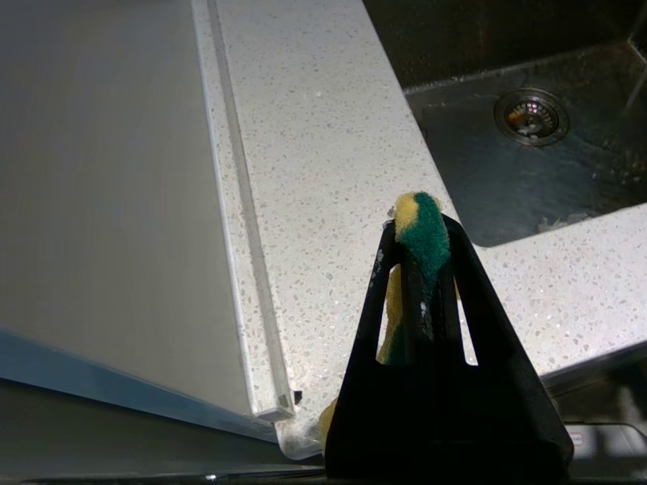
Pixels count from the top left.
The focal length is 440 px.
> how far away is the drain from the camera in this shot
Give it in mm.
697
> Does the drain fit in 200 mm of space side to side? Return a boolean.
True
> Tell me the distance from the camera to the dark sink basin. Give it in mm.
732
